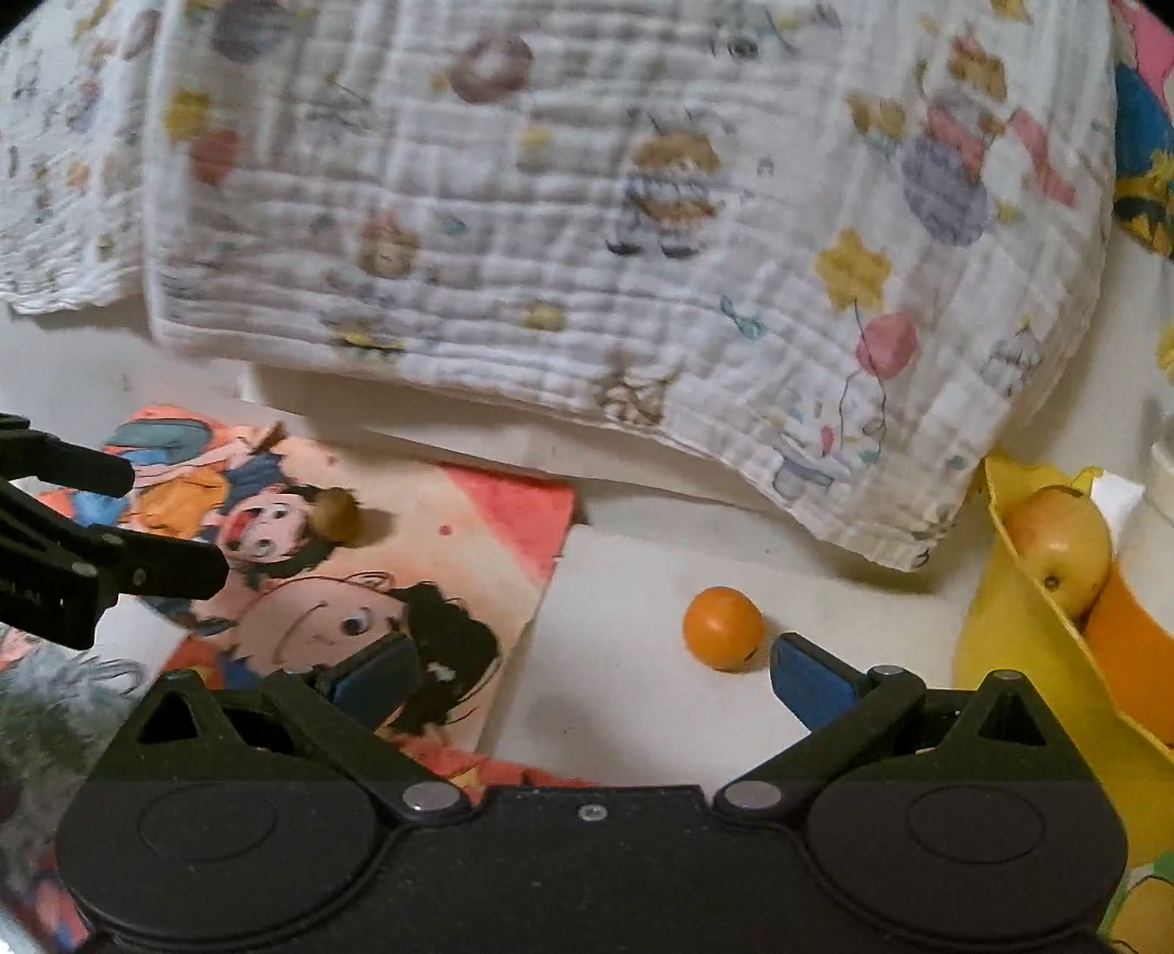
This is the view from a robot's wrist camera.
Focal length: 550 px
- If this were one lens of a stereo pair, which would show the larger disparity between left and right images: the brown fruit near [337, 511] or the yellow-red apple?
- The yellow-red apple.
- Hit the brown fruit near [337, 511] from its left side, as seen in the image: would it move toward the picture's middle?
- Yes.
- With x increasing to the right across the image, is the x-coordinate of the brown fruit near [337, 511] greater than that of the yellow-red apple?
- No.
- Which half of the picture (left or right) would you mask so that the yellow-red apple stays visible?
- Left.
